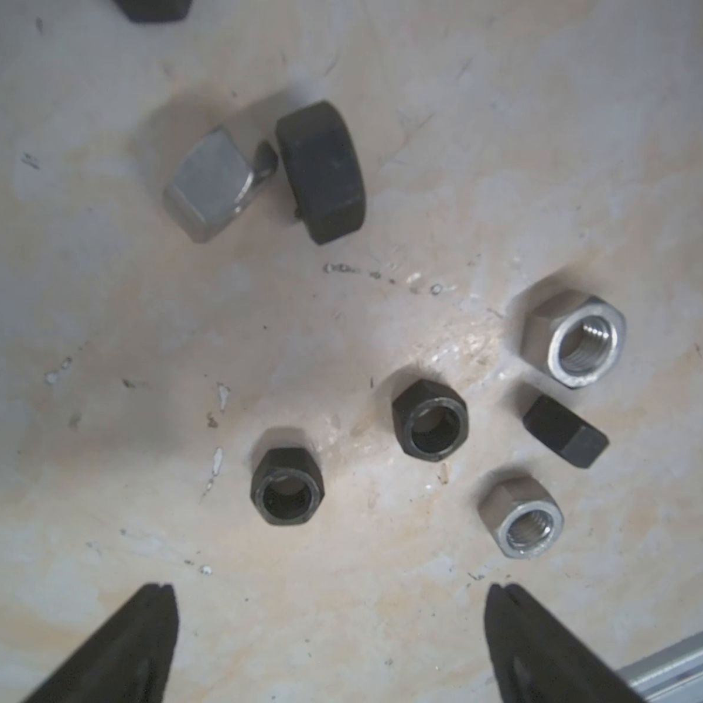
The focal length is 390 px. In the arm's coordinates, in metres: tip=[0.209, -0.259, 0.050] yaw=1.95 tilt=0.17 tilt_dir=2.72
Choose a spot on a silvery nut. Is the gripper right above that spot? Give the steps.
Silvery nut: pixel (210, 188)
Going straight down, the gripper lands at: (307, 510)
Error right in the image ~ -0.020 m
Error up in the image ~ 0.085 m
Image right, in the arm's axes = (cos(yaw), sin(yaw)) = (cos(1.95), sin(1.95)) = (-0.370, 0.929)
Image up, in the arm's axes = (-sin(yaw), cos(yaw)) = (-0.929, -0.370)
Move = error right * image right + error up * image up = -0.020 * (-0.370, 0.929) + 0.085 * (-0.929, -0.370) = (-0.072, -0.050) m
Goal = tip + move = (0.209, -0.259) + (-0.072, -0.050) = (0.137, -0.309) m
Length of the move = sqrt((-0.072)**2 + (-0.050)**2) = 0.088 m
Lined up (within 0.02 m)? 0.088 >= 0.02, so no
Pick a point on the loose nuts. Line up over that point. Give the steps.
Loose nuts: pixel (565, 430)
Going straight down, the gripper lands at: (307, 510)
Error right in the image ~ 0.075 m
Error up in the image ~ 0.025 m
Image right, in the arm's axes = (cos(yaw), sin(yaw)) = (cos(1.95), sin(1.95)) = (-0.370, 0.929)
Image up, in the arm's axes = (-sin(yaw), cos(yaw)) = (-0.929, -0.370)
Move = error right * image right + error up * image up = 0.075 * (-0.370, 0.929) + 0.025 * (-0.929, -0.370) = (-0.051, 0.060) m
Goal = tip + move = (0.209, -0.259) + (-0.051, 0.060) = (0.158, -0.199) m
Length of the move = sqrt((-0.051)**2 + 0.060**2) = 0.079 m
Already lined up (within 0.02 m)? 0.079 >= 0.02, so no
